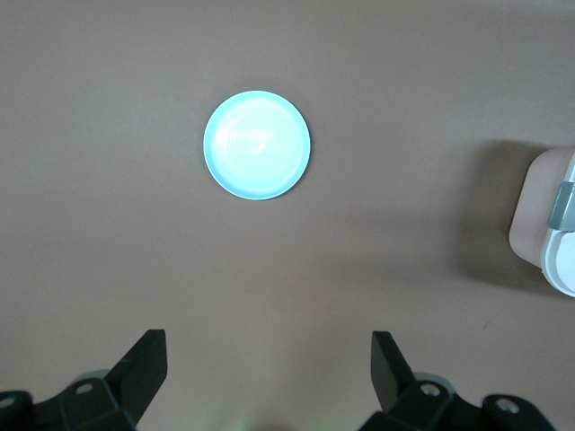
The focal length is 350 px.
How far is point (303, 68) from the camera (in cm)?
59.3
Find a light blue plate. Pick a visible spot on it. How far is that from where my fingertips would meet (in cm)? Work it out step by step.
Where the fingertips would meet: at (268, 350), depth ≈ 16.4 cm
Light blue plate: at (256, 136), depth ≈ 60.3 cm
Forward = object depth − fingertip depth = 60.3 − 16.4 = 43.9 cm
Right of the fingertips ≈ -4.8 cm
Down from the fingertips ≈ -20.5 cm
Straight-line distance = √(forward² + right² + down²) = √(43.9² + (-4.8)² + (-20.5)²) = 48.7 cm
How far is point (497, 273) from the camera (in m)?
0.633
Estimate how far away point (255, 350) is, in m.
0.677
